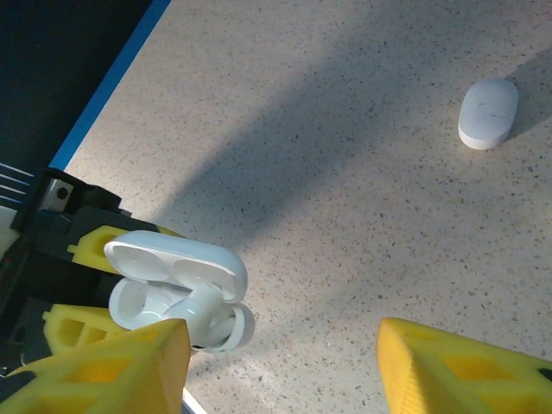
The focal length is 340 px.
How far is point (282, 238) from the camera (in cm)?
35.6
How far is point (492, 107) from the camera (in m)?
0.276
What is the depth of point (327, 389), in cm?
29.0
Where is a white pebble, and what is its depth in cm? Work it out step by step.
Position in the image: (489, 113)
Edge pixels: (477, 149), (497, 79)
Apparent size = sqrt((497 - 477)**2 + (149 - 79)**2) = 73 px
True size ~ 6.0 cm
Distance from the camera = focal length * true size / apparent size = 340 * 6.0 / 73 = 27.9 cm
